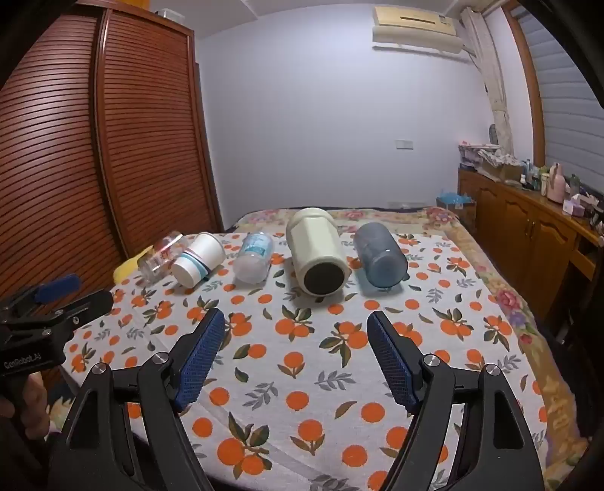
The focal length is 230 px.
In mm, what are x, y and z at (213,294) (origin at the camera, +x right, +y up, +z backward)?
(-127, -69, -341)

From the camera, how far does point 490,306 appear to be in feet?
0.770

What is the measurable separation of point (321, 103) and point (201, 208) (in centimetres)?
146.7

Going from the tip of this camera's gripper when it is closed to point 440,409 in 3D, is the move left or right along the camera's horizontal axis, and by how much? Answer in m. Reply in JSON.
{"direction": "right", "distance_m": 0.042}

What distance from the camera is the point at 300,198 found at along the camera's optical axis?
7.606ft

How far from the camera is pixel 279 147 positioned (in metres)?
2.113

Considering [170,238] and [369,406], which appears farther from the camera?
[170,238]

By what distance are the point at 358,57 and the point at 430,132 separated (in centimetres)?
98.7

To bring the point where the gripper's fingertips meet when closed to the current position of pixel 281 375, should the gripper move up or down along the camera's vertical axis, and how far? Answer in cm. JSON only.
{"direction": "down", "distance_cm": 8.9}

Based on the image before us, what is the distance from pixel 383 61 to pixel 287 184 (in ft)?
5.266

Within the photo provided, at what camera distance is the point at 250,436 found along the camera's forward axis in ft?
0.485

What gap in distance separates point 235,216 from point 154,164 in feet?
5.446

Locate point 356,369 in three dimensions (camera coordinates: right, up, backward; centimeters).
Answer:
(6.1, -11.9, -20.4)

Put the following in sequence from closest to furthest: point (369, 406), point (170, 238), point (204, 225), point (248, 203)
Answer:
point (369, 406), point (170, 238), point (204, 225), point (248, 203)

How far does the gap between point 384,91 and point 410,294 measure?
2.147 metres

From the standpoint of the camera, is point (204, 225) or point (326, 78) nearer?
point (204, 225)

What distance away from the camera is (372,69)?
157.4 centimetres

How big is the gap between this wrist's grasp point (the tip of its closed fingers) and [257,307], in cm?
19.2

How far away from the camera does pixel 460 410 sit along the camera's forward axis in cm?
13.2

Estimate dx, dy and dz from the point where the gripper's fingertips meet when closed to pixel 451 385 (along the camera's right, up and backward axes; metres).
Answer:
(0.051, -0.009, 0.074)

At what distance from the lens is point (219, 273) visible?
0.398m

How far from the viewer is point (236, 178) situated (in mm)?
2345

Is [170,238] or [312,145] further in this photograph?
[312,145]

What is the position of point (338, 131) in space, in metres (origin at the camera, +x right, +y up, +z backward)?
(0.393, 1.106, -1.936)

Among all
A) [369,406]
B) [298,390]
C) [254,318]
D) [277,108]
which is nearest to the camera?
[369,406]

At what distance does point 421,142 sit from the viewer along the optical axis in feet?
5.922

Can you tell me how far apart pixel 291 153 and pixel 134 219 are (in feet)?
5.483
